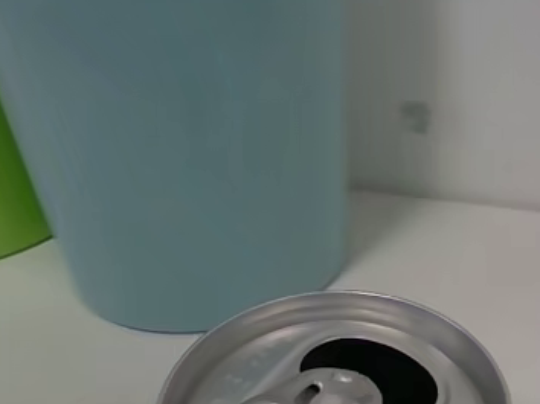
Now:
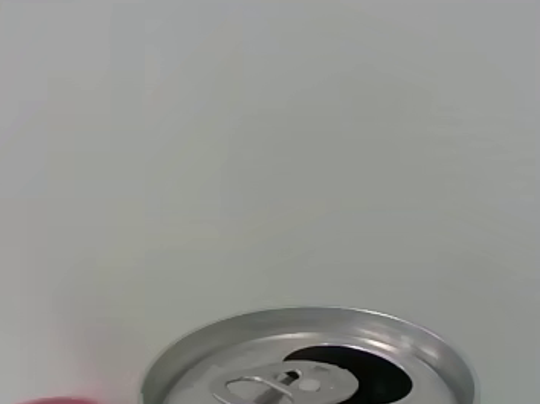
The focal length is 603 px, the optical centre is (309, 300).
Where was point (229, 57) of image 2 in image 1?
out of view
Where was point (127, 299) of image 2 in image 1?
out of view
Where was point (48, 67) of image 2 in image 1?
out of view
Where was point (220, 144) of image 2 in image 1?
out of view
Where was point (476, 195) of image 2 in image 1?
out of view
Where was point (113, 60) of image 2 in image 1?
out of view
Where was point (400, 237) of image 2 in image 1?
out of view
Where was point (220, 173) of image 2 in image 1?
out of view
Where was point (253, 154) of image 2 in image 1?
out of view
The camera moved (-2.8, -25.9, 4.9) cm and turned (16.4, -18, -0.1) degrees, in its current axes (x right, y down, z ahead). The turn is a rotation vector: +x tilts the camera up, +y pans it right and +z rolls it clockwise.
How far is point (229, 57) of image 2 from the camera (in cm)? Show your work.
In image 1: out of view, so can't triangulate
Estimated depth ≈ 30.0 cm
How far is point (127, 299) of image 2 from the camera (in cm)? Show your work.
In image 1: out of view, so can't triangulate
Estimated depth ≈ 43.2 cm
